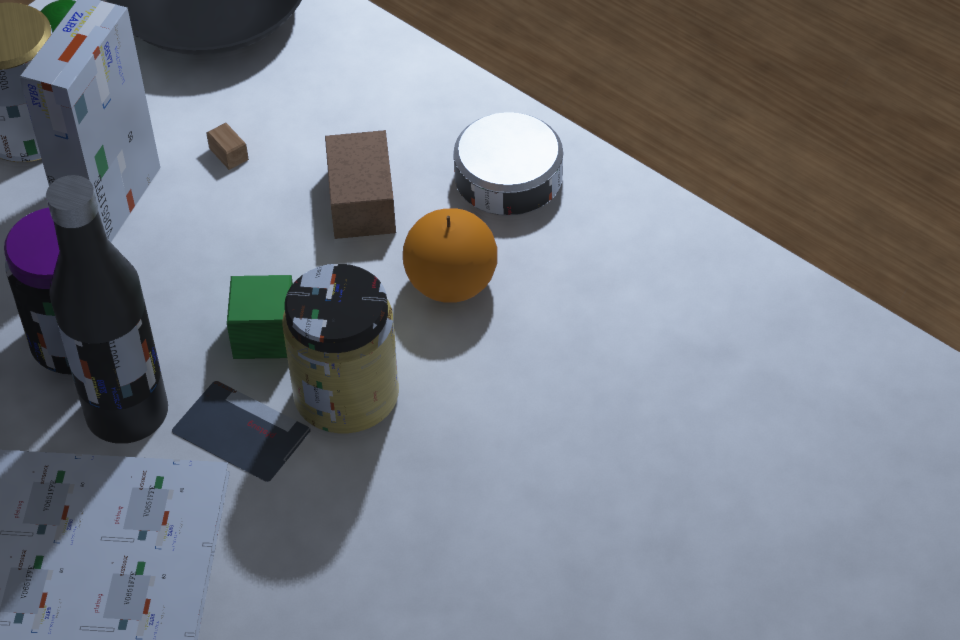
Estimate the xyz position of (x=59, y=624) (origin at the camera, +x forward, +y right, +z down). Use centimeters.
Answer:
(133.1, -27.7, 20.1)

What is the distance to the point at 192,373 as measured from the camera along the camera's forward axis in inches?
58.08

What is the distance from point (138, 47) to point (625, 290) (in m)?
0.479

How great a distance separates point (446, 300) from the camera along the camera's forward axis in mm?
1488

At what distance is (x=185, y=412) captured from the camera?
145.3 centimetres

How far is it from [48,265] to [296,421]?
0.206 metres

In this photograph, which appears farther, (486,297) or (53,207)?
(486,297)

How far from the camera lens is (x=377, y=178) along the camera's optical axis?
60.60 inches

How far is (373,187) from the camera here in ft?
5.031

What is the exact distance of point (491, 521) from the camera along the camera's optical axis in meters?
1.390

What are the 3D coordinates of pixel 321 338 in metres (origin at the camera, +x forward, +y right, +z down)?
(1.356, -0.106, 0.012)

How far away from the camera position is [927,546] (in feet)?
4.495

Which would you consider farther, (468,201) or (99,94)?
(468,201)

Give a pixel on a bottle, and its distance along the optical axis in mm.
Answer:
(103, 321), 1331 mm

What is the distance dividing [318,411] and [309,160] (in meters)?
0.271

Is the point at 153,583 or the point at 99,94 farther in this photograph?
the point at 99,94

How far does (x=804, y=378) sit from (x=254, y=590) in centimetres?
42.3

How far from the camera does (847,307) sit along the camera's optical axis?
4.929 feet

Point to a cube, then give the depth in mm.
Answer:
[257, 316], 1450 mm
